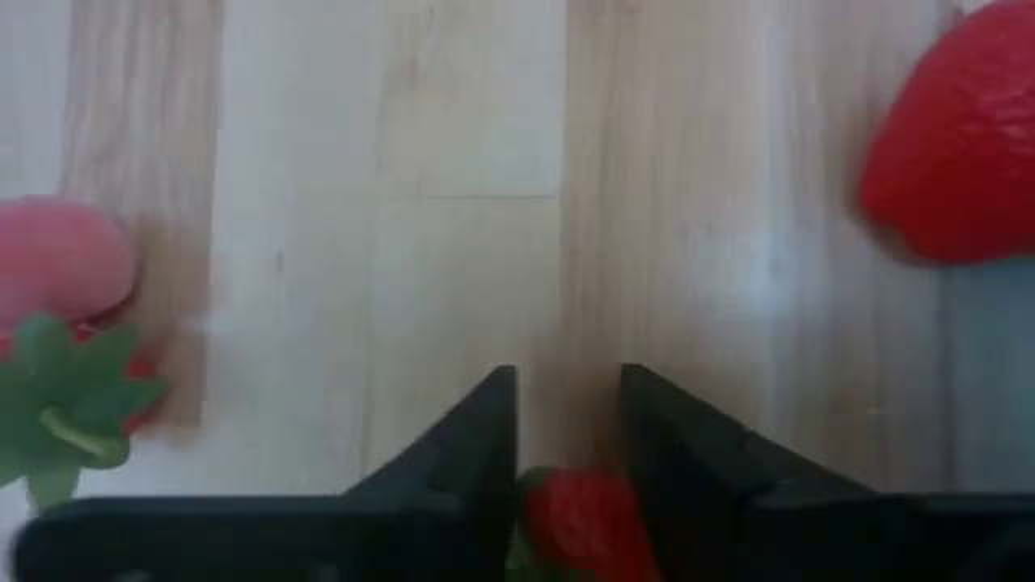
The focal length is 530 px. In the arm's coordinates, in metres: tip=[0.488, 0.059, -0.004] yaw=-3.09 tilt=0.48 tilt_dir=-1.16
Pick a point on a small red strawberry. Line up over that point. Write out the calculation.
Small red strawberry: pixel (581, 518)
Where the gripper would land: (570, 383)
Error right in the picture ≈ 0.004 m
Error up in the picture ≈ -0.019 m
Picture right, in the arm's axes = (cos(yaw), sin(yaw)) = (cos(-3.09), sin(-3.09)) = (-0.999, -0.052)
Picture up, in the arm's axes = (-sin(yaw), cos(yaw)) = (0.052, -0.999)
Move = error right × picture right + error up × picture up = 0.004 × (-0.999, -0.052) + (-0.019) × (0.052, -0.999) = (-0.005, 0.019) m
New position = tip + move = (0.488, 0.059) + (-0.005, 0.019) = (0.483, 0.078) m
Length of the move = √((-0.005)² + 0.019²) = 0.01965 m
Lined up before moving (within 0.02 m)? 0.01965 < 0.02, so yes
